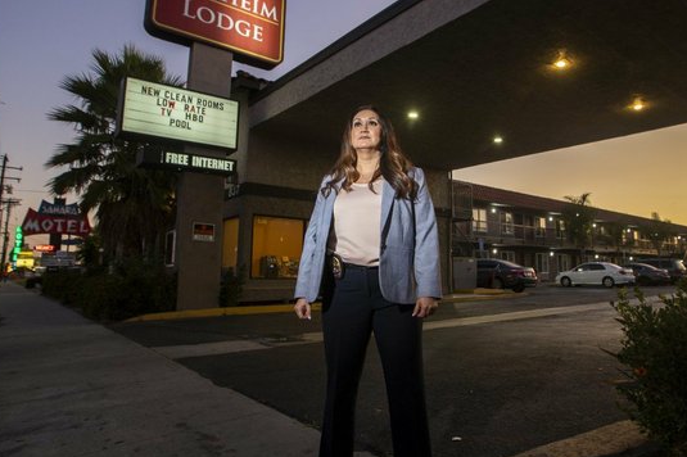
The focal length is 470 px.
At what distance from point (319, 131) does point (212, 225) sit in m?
4.44

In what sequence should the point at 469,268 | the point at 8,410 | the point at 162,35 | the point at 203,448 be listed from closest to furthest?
the point at 203,448, the point at 8,410, the point at 162,35, the point at 469,268

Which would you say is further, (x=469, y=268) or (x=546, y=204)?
(x=546, y=204)

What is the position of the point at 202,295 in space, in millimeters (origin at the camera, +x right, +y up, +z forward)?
(-3395, -1607, 11975)

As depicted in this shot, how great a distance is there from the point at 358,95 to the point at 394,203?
30.7ft

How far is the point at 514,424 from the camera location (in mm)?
3177

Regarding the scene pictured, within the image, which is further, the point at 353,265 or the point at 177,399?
the point at 177,399

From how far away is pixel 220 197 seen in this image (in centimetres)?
1211

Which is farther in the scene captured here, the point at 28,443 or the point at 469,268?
the point at 469,268

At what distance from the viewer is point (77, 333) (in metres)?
8.86

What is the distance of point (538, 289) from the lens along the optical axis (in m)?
24.2

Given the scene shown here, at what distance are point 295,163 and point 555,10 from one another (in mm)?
9802

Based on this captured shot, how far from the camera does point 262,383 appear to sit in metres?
4.53

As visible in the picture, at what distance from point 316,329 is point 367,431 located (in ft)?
19.0

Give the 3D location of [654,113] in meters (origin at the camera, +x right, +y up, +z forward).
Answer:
(8.43, 3.12, 11.63)

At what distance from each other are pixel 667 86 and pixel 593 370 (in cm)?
846

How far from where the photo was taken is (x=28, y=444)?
3.16 meters

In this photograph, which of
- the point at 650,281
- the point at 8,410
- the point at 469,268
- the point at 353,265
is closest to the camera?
the point at 353,265

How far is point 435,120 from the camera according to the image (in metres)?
12.8

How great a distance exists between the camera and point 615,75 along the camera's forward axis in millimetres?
9377

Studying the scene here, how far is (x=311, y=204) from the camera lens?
15502 mm

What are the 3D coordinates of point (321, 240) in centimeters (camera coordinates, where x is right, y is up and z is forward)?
(-10, -5, 235)

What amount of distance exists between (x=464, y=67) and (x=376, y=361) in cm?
664
